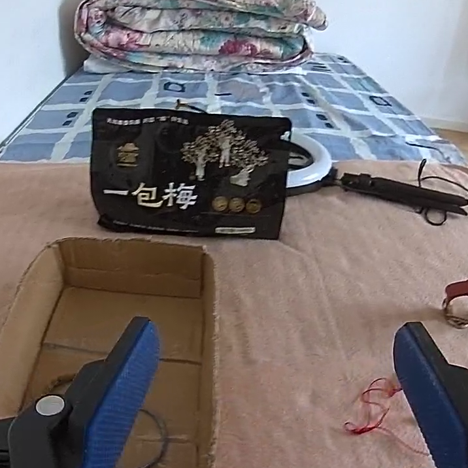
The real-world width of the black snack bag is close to 146 millimeters.
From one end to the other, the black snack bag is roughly 232 millimeters.
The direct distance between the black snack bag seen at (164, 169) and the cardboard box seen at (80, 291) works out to 169 millimeters.
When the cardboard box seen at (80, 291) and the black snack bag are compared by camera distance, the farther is the black snack bag.
